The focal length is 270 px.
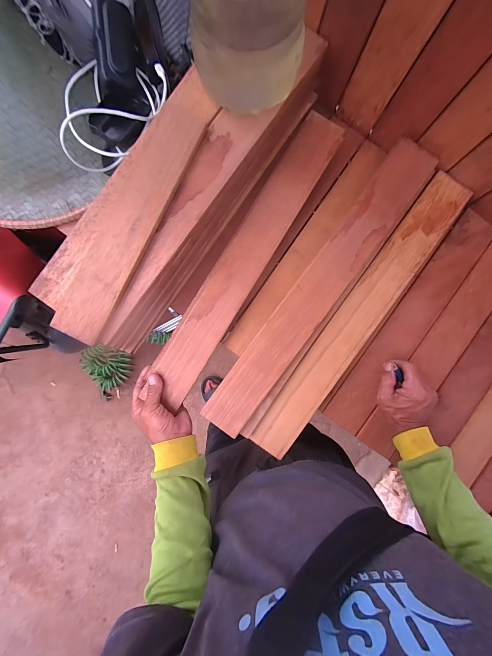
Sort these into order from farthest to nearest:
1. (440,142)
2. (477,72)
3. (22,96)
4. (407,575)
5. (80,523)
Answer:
(80,523)
(440,142)
(22,96)
(477,72)
(407,575)

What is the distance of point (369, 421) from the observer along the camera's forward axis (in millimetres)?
443

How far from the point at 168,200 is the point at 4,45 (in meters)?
0.273

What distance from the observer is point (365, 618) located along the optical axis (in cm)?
16.9

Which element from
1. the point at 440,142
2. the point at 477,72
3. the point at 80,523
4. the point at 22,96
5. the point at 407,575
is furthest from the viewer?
the point at 80,523

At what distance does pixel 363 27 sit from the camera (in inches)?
13.35

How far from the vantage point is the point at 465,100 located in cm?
34.2

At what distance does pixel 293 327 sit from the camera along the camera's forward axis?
0.403 m

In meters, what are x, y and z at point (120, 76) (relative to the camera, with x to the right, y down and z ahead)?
(-0.179, -0.358, 0.382)

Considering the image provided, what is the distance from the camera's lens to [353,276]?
1.325 feet

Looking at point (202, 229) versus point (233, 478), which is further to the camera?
point (233, 478)

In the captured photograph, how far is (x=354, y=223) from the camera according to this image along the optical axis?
0.405 m

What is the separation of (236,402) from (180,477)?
123 millimetres

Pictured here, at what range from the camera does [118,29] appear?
1.213ft

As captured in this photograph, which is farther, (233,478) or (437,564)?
(233,478)

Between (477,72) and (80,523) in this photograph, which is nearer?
(477,72)

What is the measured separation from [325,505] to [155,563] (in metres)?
0.222

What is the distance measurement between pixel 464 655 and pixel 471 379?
0.406 metres

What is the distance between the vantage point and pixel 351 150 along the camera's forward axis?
451 millimetres

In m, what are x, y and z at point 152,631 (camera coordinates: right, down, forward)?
(-0.087, 0.285, 0.253)

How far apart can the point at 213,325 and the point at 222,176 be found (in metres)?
0.211

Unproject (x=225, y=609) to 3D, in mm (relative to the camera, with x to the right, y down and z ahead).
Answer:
(-15, 214, 204)

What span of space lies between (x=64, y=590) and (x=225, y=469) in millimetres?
1573
